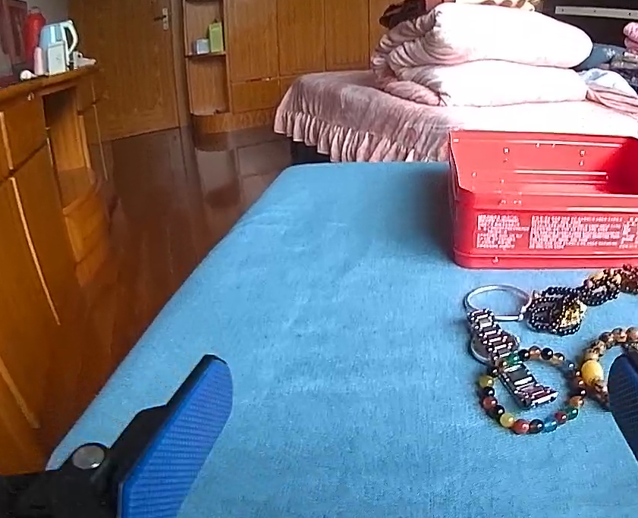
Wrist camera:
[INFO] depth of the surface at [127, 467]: 7.4 cm
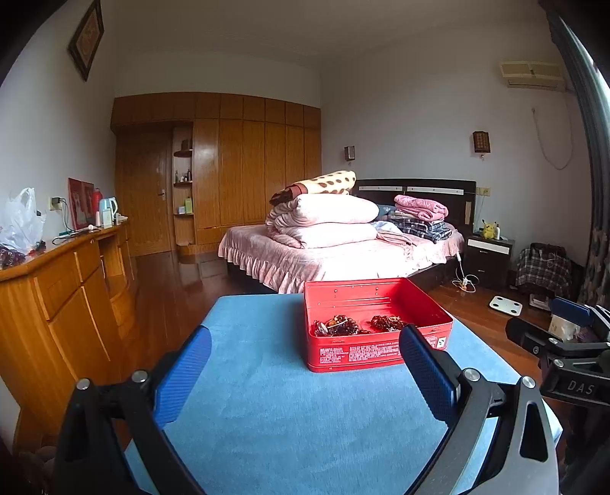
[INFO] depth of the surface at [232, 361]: 35.4 cm
